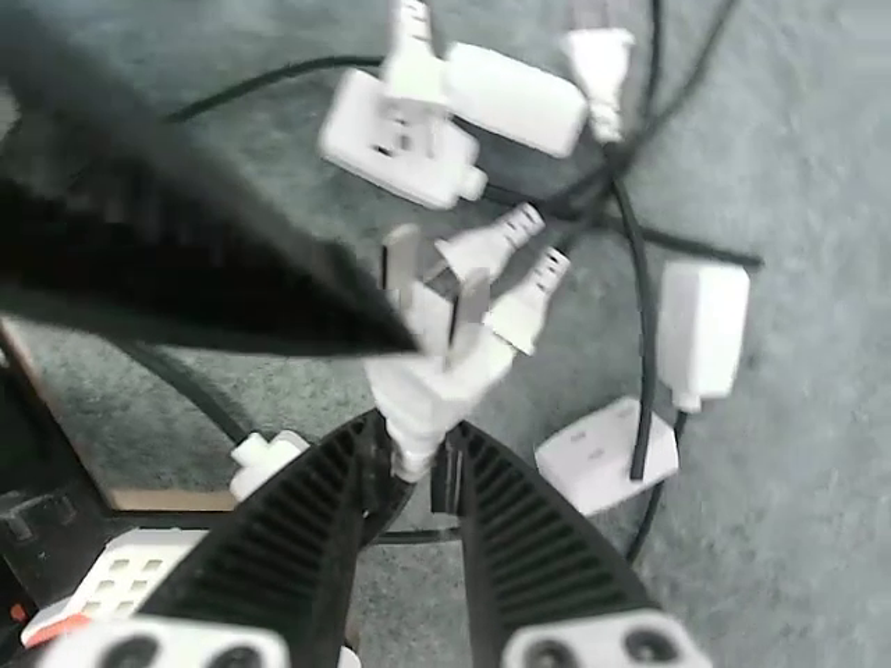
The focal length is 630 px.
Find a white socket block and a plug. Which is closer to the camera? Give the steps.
White socket block: pixel (499, 93), depth ≈ 20.9 cm
Plug: pixel (703, 302), depth ≈ 23.3 cm
Depths: 20.9 < 23.3
Closer: white socket block
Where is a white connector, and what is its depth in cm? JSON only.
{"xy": [487, 247], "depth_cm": 23.3}
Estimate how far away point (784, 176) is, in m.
0.26
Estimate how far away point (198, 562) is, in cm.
8.4
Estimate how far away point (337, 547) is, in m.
0.10
